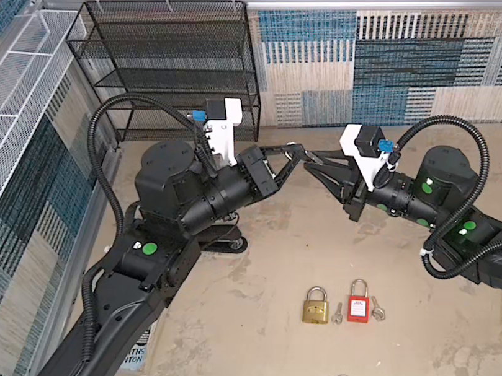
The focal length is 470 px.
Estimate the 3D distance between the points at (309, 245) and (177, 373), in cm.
35.3
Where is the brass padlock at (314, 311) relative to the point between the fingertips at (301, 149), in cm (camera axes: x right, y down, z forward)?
1.6, 29.7, 24.2
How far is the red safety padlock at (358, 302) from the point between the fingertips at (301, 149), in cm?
38.8
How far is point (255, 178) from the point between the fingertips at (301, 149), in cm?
10.6
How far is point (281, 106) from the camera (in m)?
1.219
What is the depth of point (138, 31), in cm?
104.5
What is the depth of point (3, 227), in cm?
83.7
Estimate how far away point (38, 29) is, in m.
0.913
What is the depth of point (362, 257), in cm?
100.0
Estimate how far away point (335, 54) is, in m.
1.119
